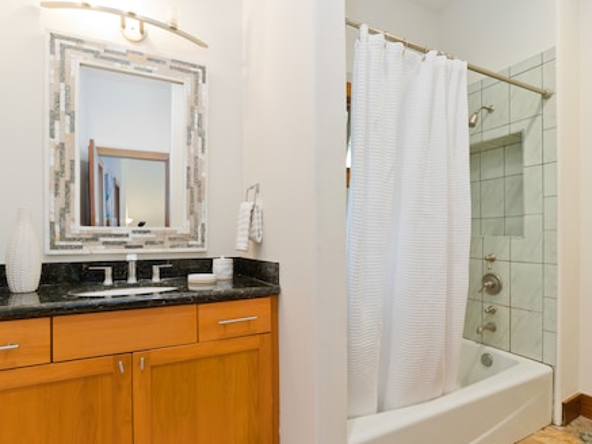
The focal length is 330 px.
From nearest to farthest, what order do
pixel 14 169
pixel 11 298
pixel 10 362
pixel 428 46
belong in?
pixel 10 362
pixel 11 298
pixel 14 169
pixel 428 46

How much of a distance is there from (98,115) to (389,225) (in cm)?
149

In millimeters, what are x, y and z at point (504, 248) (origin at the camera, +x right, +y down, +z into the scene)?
(1370, 177, 2014)

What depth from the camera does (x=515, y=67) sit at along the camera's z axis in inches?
77.8

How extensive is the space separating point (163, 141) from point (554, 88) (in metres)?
2.16

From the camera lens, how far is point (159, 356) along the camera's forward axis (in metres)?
1.20

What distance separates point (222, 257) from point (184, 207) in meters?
0.35

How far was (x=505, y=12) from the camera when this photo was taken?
6.71 ft

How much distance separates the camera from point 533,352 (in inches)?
69.6

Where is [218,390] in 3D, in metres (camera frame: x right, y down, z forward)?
(-0.30, 0.67, 1.28)

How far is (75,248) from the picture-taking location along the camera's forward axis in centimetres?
163

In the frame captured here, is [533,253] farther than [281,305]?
Yes

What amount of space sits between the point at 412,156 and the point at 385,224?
363mm

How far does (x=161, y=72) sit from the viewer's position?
180 centimetres

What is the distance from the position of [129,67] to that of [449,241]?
1.81 metres

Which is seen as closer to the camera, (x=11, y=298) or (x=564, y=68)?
(x=11, y=298)

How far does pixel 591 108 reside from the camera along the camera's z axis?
176 cm

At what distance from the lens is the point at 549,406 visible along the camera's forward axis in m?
1.63

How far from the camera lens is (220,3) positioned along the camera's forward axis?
195 cm

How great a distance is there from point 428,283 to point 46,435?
150cm

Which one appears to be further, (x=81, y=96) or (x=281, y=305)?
(x=81, y=96)

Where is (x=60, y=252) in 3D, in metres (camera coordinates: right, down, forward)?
(-1.08, 0.15, 1.61)

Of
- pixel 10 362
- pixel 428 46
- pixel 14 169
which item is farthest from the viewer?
pixel 428 46
